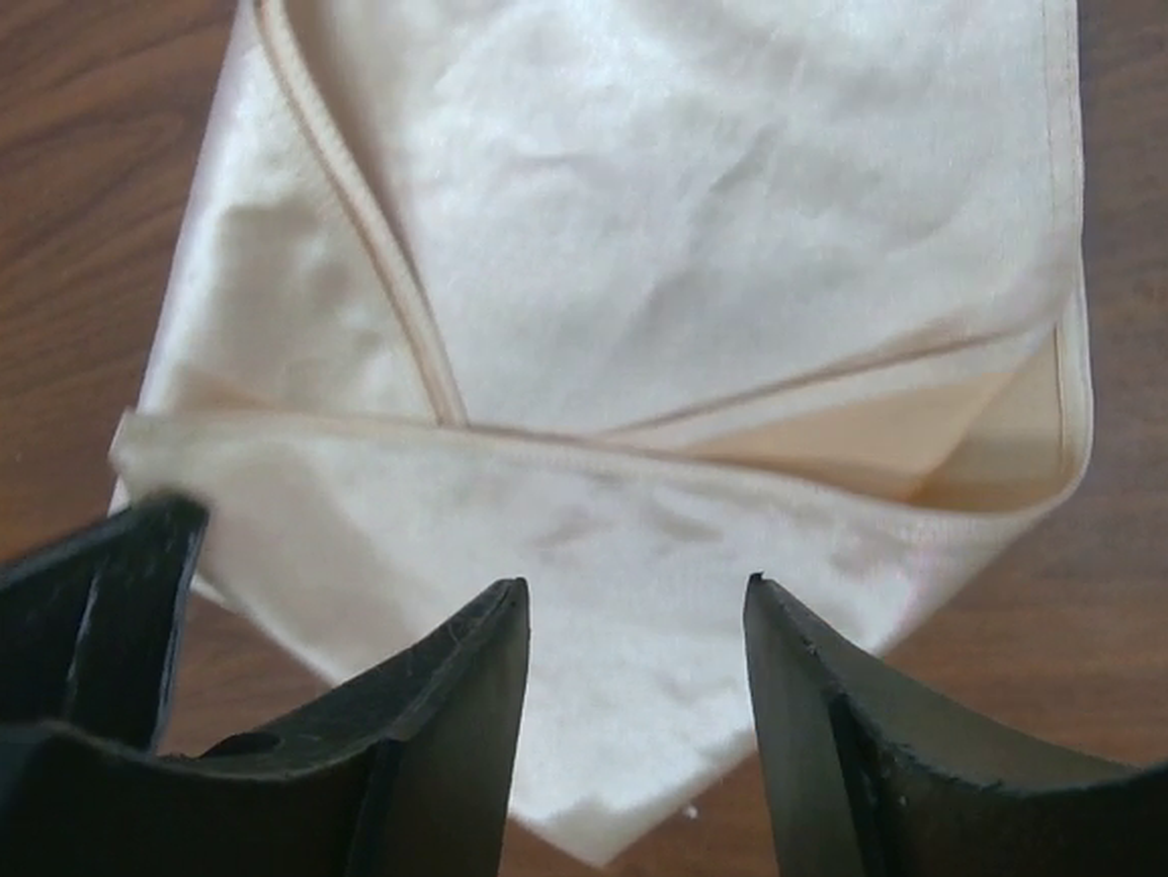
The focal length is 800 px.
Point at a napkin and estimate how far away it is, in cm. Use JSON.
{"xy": [687, 203], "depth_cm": 20.9}
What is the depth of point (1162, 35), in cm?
16.8
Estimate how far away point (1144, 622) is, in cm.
21.7
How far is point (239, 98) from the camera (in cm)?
20.8
